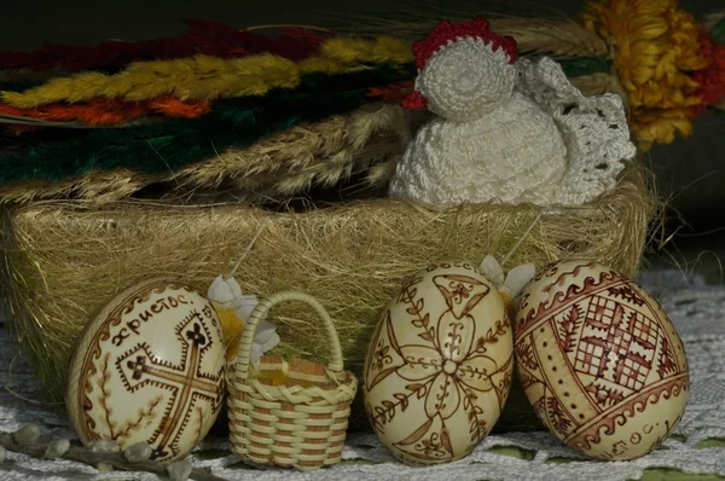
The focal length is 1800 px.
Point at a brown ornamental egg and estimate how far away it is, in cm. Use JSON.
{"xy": [439, 364], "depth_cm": 53.2}
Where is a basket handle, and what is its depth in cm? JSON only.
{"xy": [265, 311], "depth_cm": 54.1}
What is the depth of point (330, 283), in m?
0.580
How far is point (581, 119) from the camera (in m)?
0.608
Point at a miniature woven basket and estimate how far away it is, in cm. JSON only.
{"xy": [291, 403], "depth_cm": 53.6}
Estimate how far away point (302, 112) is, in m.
0.619
